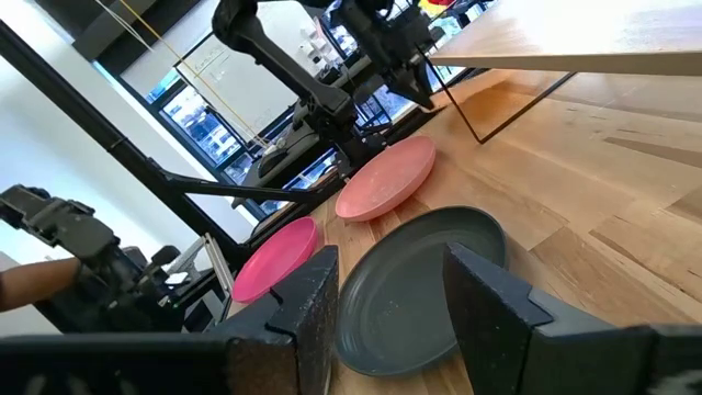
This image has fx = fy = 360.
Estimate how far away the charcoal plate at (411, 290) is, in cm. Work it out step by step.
Actual size ≈ 19.4 cm
Edges: (367, 374), (462, 206)
Size in pixels = √((462 - 367)² + (374 - 206)²) = 193 px
Distance = focal length · actual size / size in pixels = 360 · 19.4 / 193 = 36.2 cm
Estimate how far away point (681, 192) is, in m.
0.263
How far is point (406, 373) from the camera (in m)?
0.268
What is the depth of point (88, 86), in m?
2.729
